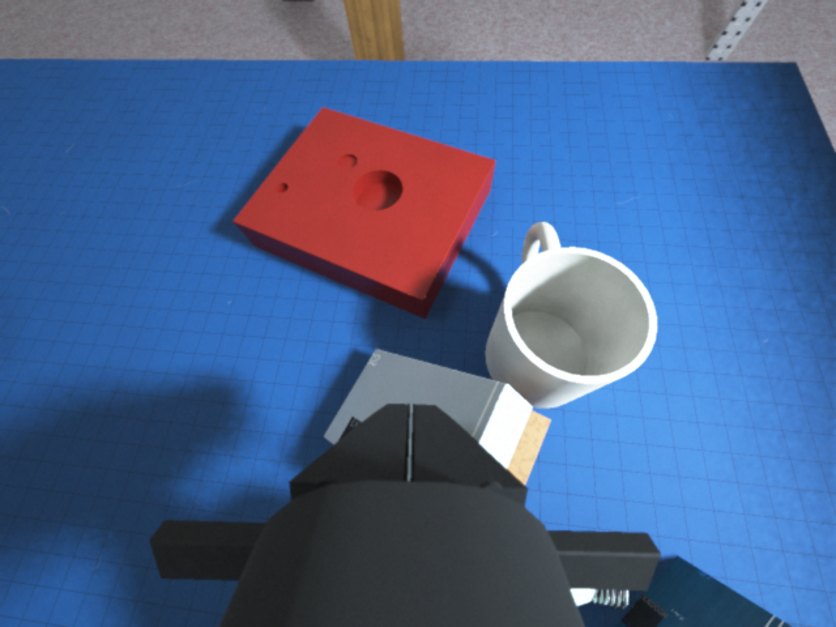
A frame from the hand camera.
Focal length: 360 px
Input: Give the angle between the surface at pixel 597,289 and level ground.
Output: ~90°.
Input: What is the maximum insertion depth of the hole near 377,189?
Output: ~1.4 centimetres.
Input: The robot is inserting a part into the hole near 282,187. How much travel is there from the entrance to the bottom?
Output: ~0.5 centimetres.
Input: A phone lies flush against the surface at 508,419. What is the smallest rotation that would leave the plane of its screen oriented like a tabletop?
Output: ~48°.
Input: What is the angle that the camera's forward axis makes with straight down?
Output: ~23°.
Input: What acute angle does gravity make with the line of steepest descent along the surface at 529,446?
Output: ~90°.
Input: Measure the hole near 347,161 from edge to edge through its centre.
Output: ~1.6 centimetres.
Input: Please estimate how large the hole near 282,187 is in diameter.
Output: ~1.0 centimetres.
